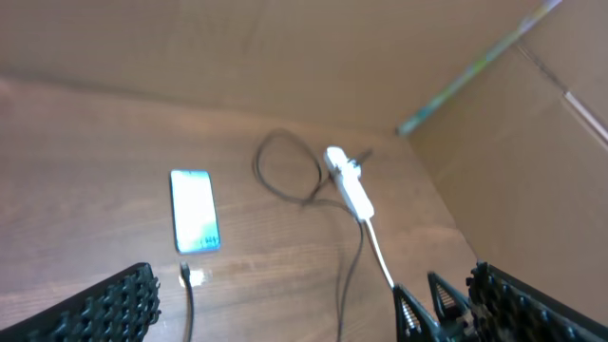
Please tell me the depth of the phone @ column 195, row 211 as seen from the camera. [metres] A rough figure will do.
About 0.56 m.
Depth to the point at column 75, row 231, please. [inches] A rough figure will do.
About 18 in.
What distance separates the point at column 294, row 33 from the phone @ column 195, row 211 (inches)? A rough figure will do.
About 16 in.
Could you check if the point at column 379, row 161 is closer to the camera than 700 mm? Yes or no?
No.
